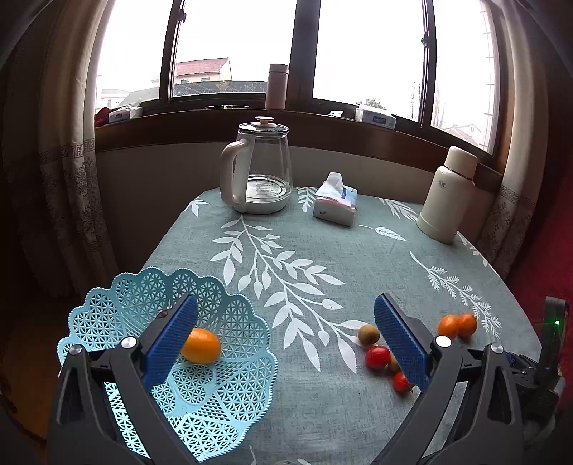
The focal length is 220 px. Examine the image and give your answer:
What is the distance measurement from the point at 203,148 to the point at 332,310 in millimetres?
639

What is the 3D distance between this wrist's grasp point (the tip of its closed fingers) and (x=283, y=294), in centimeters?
17.6

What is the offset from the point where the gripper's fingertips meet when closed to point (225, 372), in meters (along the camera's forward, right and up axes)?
(0.057, -0.059, -0.106)

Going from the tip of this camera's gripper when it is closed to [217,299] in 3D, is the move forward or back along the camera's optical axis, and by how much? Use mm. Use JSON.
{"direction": "forward", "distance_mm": 105}

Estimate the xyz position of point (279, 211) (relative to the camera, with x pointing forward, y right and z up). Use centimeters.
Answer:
(51.5, -1.1, 5.4)

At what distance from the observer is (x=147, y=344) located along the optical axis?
0.067m

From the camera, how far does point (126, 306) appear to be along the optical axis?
7.84 inches

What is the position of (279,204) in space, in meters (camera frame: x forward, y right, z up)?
(0.498, -0.012, 0.068)

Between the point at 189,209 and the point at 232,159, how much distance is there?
6.61 inches

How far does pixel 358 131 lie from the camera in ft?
2.111

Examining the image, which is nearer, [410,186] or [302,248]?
[302,248]

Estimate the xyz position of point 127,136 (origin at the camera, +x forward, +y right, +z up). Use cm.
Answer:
(61.5, -59.3, 37.1)

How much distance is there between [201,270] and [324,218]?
0.292m

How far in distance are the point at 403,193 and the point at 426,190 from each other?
0.368ft

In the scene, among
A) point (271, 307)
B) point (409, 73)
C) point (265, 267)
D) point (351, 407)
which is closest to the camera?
point (351, 407)

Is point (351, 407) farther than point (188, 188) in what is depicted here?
No

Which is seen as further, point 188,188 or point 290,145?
point 188,188

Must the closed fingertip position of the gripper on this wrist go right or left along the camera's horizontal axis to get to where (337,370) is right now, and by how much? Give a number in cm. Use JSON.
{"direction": "right", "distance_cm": 6.0}

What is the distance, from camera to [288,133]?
0.656 metres

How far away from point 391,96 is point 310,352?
0.947 meters

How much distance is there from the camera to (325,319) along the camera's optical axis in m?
0.270

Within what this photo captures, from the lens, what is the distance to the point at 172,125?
616 mm

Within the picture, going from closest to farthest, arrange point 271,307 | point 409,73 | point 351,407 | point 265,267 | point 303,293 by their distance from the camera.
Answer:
1. point 351,407
2. point 271,307
3. point 303,293
4. point 265,267
5. point 409,73

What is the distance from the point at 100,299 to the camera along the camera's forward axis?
174mm

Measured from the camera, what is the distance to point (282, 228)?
0.442 metres

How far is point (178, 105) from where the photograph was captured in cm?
67.9

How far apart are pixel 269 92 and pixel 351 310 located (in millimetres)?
658
